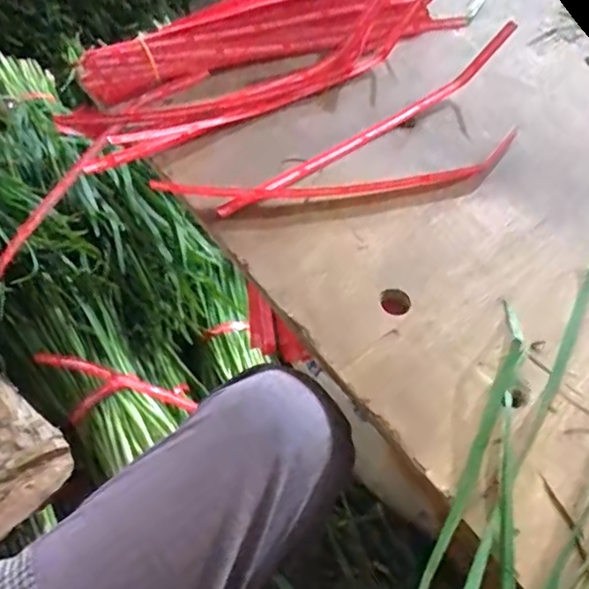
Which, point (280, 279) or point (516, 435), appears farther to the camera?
point (280, 279)

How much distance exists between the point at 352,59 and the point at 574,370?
340mm

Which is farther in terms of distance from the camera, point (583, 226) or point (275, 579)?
point (275, 579)

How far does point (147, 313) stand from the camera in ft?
2.397

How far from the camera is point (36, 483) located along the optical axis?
1.960ft

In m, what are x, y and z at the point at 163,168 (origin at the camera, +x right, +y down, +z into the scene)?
(-0.106, -0.101, 0.486)

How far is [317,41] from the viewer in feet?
1.899

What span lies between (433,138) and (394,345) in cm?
20.0

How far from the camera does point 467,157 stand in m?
0.500

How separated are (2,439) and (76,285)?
185mm

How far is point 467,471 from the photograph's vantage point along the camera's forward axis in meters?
0.362

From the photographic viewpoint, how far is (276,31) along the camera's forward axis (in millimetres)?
565

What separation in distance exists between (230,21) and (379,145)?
0.600ft

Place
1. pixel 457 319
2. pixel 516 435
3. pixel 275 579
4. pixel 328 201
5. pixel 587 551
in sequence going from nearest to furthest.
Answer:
pixel 587 551, pixel 516 435, pixel 457 319, pixel 328 201, pixel 275 579

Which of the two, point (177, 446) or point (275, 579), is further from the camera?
point (275, 579)

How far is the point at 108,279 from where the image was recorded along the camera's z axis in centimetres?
71.1

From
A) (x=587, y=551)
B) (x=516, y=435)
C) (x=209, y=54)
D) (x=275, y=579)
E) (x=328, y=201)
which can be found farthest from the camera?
(x=275, y=579)

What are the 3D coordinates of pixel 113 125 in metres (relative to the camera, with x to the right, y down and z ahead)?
(-0.155, -0.144, 0.514)

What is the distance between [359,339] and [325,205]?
0.393 ft

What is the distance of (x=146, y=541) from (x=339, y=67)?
43.0cm

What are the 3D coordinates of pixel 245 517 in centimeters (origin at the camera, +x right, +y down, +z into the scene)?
(-2.9, 13.1, 35.3)

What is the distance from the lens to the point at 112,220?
28.31 inches

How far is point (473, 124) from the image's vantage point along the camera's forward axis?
51.7cm
